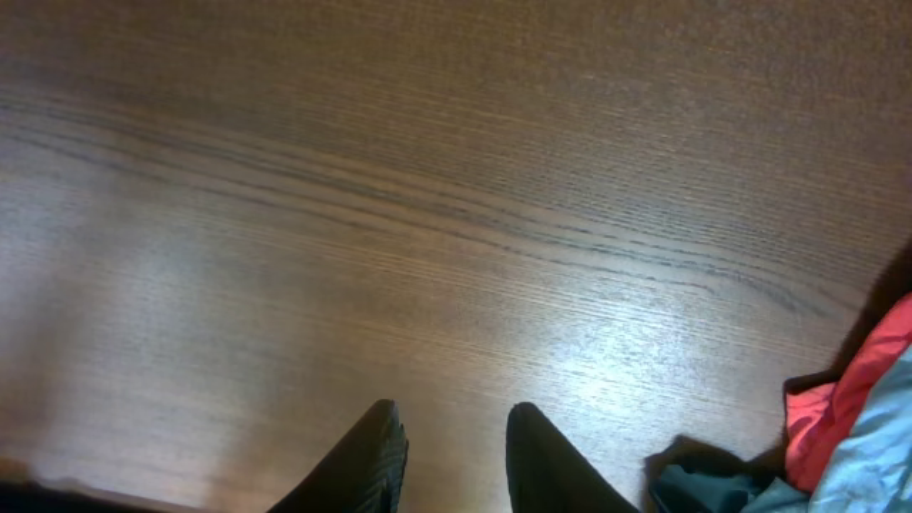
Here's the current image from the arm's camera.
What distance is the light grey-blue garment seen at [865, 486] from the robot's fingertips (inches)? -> 12 inches
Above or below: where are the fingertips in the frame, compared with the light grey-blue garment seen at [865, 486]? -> above
